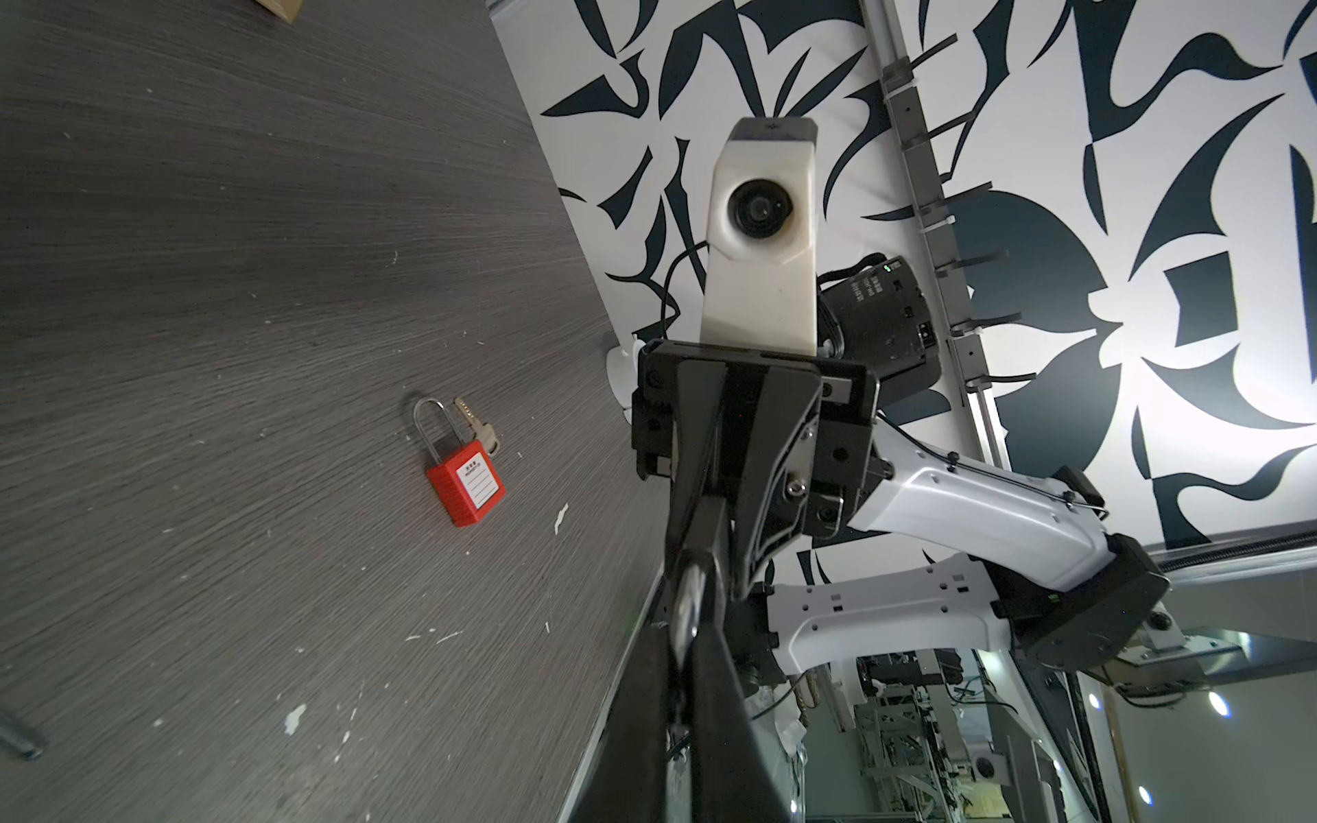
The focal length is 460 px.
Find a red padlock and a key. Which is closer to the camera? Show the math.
Red padlock: at (464, 478), depth ~ 32.2 cm
Key: at (482, 426), depth ~ 37.8 cm
Depths: 32.2 < 37.8
Closer to the camera: red padlock
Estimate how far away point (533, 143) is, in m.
0.606
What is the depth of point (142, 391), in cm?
20.0
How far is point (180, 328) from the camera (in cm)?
21.8
